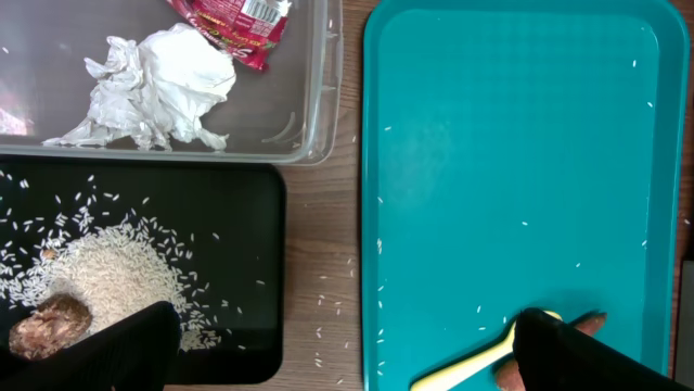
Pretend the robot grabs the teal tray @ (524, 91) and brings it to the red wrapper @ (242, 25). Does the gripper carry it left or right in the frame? left
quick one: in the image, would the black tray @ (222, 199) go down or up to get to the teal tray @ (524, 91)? up
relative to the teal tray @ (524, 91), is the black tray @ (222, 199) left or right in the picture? left
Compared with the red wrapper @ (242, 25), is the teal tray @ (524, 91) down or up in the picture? down
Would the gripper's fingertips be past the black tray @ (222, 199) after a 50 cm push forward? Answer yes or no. yes
